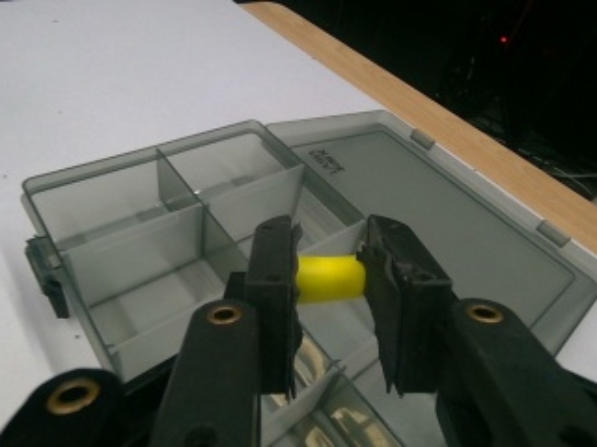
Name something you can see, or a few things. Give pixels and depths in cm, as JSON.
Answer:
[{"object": "yellow earplug", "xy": [329, 278], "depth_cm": 9.3}]

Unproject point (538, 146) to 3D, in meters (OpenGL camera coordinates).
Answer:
(1.032, 0.333, -1.748)

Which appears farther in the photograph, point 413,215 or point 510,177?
point 510,177

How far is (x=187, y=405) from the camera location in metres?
0.050

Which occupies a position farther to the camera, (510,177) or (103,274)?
(510,177)

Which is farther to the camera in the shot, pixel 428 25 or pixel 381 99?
pixel 428 25

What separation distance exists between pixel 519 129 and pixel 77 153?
5.087 feet

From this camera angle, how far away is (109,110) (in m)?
0.297

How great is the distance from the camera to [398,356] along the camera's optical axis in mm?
76

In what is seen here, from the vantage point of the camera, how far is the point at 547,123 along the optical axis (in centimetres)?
171.8

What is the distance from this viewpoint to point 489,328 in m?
0.065

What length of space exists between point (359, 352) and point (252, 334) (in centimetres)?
9.8

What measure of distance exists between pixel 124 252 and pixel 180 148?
0.228 feet

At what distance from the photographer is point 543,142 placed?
1743 millimetres

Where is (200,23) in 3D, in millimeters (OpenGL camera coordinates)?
(-105, 214, -430)

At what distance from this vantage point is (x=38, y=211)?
168mm

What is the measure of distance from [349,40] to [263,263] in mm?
1547

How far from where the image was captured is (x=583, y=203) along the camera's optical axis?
1.172 feet
